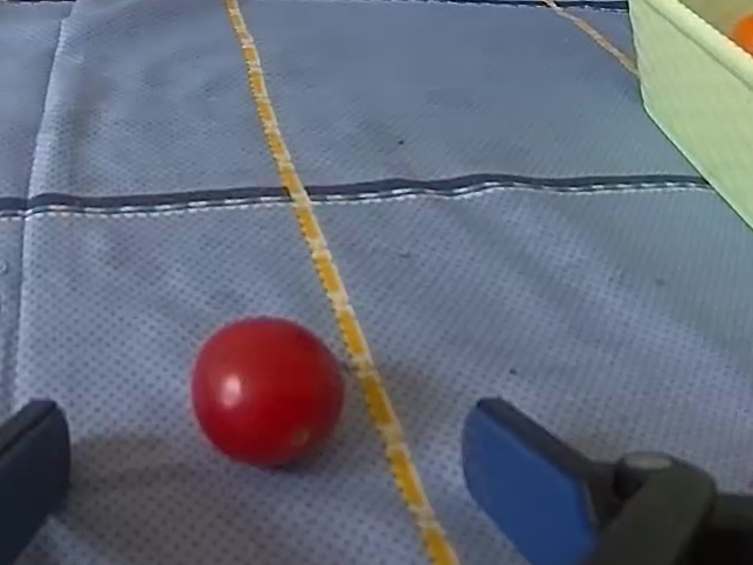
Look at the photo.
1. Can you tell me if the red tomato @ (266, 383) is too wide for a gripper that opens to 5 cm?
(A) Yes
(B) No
B
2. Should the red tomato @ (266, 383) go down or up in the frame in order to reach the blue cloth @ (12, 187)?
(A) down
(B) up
B
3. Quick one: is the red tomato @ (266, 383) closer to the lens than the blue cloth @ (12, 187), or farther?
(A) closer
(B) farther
A
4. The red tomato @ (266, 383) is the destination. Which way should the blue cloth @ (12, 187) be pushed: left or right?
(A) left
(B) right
B
